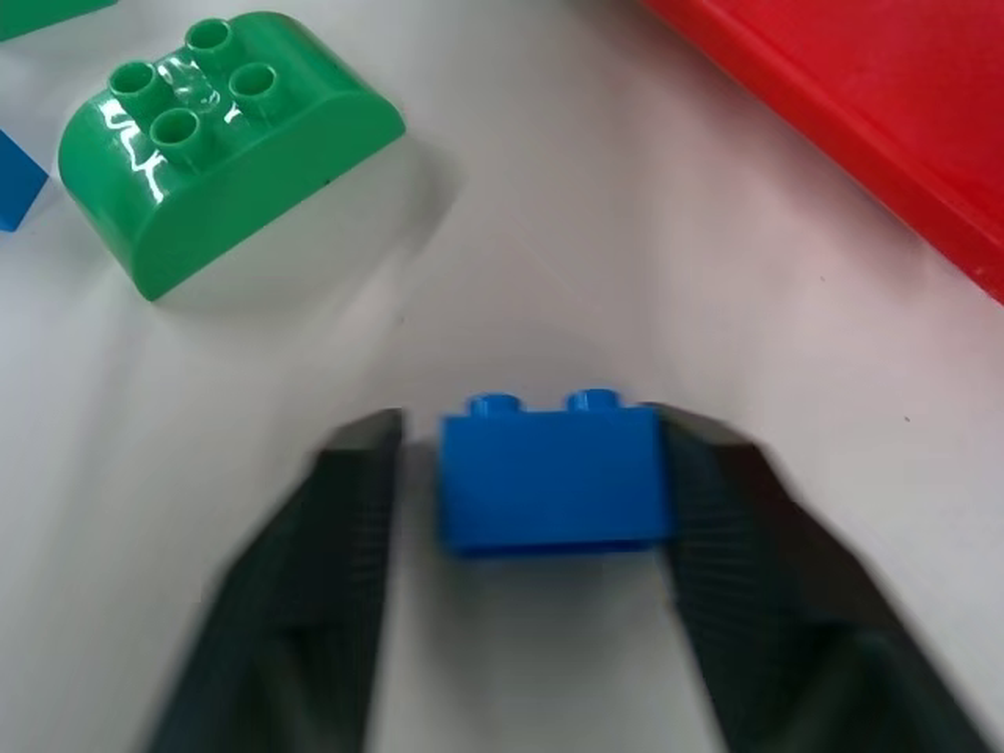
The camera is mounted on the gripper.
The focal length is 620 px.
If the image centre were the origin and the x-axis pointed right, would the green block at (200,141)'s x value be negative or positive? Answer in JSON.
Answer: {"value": "negative"}
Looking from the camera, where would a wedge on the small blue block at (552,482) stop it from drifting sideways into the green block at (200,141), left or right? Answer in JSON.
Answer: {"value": "left"}
